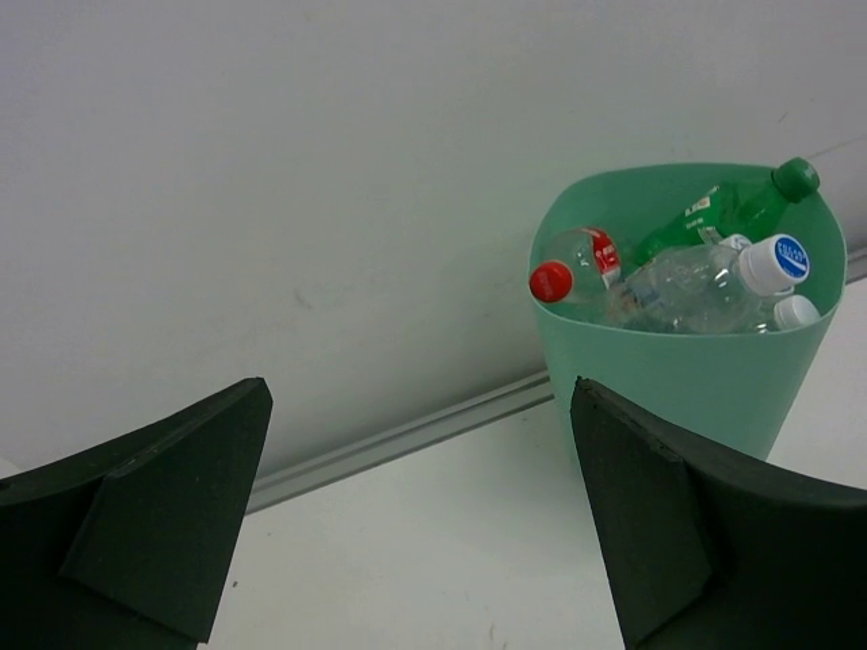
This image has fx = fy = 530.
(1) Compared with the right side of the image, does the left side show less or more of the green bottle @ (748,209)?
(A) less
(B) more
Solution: (A)
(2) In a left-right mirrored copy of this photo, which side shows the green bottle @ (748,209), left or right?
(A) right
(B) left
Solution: (B)
